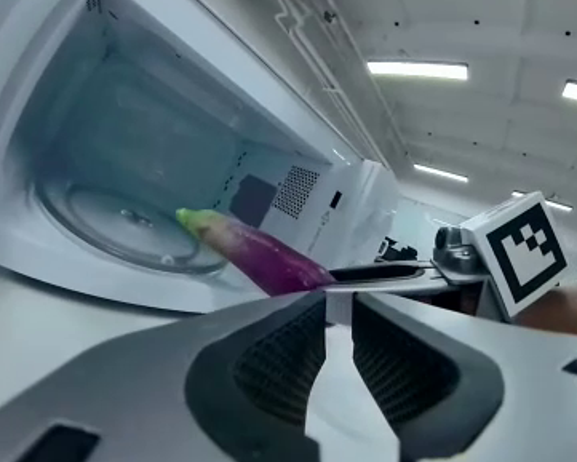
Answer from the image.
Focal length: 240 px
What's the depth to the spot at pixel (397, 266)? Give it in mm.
Approximately 204 mm
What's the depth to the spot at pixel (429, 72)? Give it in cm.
Approximately 196.3 cm
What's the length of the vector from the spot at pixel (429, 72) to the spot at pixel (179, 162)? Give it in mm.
Approximately 2791 mm
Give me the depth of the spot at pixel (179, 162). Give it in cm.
Approximately 42.6 cm
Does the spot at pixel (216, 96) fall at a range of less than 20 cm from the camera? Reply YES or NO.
NO
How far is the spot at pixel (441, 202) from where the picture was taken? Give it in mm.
Approximately 4902 mm
